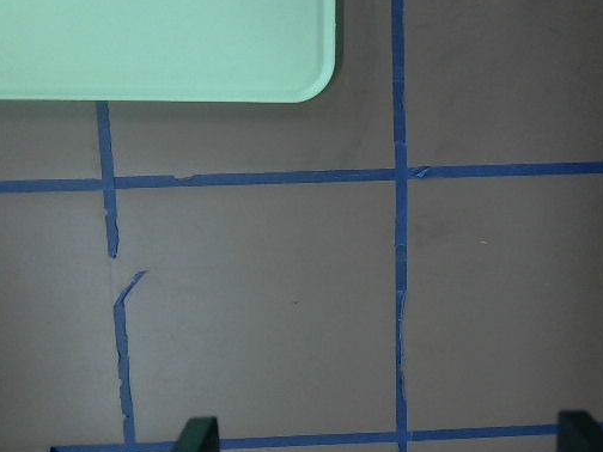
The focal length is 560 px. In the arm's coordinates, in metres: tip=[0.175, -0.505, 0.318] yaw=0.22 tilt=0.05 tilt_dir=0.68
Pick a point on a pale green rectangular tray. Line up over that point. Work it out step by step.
Pale green rectangular tray: pixel (95, 19)
Spot straight below the gripper: (344, 263)
Offset right in the image ~ -0.193 m
Offset up in the image ~ 0.205 m
Image right, in the arm's axes = (cos(yaw), sin(yaw)) = (cos(0.22), sin(0.22)) = (0.976, 0.218)
Image up, in the arm's axes = (-sin(yaw), cos(yaw)) = (-0.218, 0.976)
Move = offset right * image right + offset up * image up = -0.193 * (0.976, 0.218) + 0.205 * (-0.218, 0.976) = (-0.233, 0.158) m
Target = tip + move = (0.175, -0.505) + (-0.233, 0.158) = (-0.058, -0.347) m
Length of the move = sqrt((-0.233)**2 + 0.158**2) = 0.282 m
Already lined up (within 0.02 m)? 0.282 >= 0.02, so no
